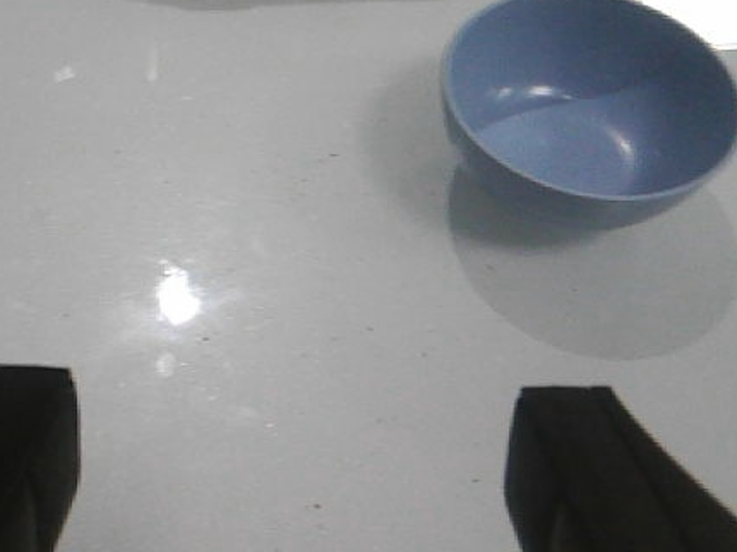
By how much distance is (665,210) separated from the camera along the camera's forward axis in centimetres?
37.2

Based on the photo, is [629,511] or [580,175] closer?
[629,511]

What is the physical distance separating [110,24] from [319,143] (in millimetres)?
148

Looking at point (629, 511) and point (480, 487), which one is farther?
point (480, 487)

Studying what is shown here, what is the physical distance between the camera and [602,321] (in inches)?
15.20

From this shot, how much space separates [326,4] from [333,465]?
0.281m

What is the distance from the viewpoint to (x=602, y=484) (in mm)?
91

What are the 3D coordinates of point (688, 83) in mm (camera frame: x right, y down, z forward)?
(154, -94, 418)

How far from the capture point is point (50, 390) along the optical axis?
0.100 metres

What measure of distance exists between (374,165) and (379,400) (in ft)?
0.424

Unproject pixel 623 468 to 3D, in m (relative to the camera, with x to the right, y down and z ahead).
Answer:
(0.027, 0.020, 0.093)

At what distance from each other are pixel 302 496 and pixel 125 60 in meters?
0.261

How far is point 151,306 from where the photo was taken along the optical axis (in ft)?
1.208

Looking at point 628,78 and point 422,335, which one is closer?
point 422,335

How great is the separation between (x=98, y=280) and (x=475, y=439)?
179mm

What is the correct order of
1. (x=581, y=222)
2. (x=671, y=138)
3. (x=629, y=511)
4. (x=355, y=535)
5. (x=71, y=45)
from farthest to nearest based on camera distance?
(x=71, y=45) → (x=671, y=138) → (x=581, y=222) → (x=355, y=535) → (x=629, y=511)

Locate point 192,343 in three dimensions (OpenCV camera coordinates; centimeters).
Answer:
(-7.6, 2.9, 36.0)

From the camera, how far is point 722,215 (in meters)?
0.426

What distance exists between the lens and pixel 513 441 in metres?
0.109

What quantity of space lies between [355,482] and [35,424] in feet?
0.823

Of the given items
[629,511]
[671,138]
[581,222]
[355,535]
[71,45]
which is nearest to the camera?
[629,511]

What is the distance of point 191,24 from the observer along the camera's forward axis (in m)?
0.472

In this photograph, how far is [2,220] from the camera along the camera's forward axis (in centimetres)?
38.6
